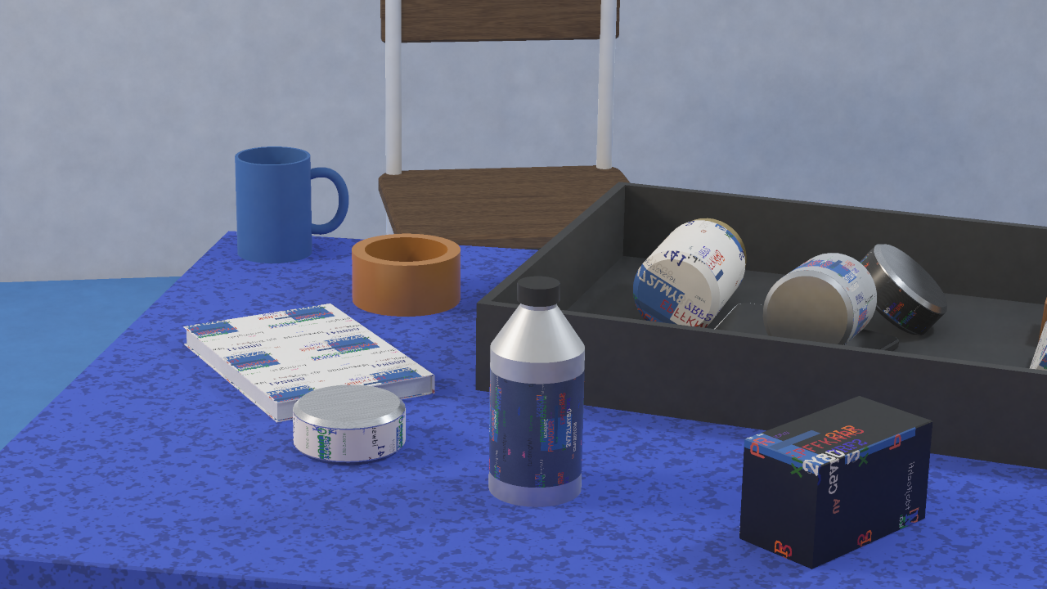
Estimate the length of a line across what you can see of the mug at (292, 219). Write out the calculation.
Actual size ~ 11.6 cm
Edges: (291, 147), (294, 261)
Apparent size = sqrt((294 - 291)**2 + (261 - 147)**2) = 114 px
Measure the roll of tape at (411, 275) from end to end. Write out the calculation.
Actual size ~ 9.8 cm
Edges: (352, 275), (460, 275)
Apparent size = 460 - 352 = 108 px
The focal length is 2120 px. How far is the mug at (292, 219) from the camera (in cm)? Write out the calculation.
Depth = focal length * actual size / apparent size = 2120 * 11.6 / 114 = 215.7 cm
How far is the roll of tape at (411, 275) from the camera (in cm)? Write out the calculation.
Depth = focal length * actual size / apparent size = 2120 * 9.8 / 108 = 192.4 cm
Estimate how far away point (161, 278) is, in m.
4.65
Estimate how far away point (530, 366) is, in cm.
148.0
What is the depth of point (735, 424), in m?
1.67
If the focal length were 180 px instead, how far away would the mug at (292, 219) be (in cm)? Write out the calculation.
Depth = focal length * actual size / apparent size = 180 * 11.6 / 114 = 18.3 cm
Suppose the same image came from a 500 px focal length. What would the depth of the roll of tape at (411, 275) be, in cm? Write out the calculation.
Depth = focal length * actual size / apparent size = 500 * 9.8 / 108 = 45.4 cm
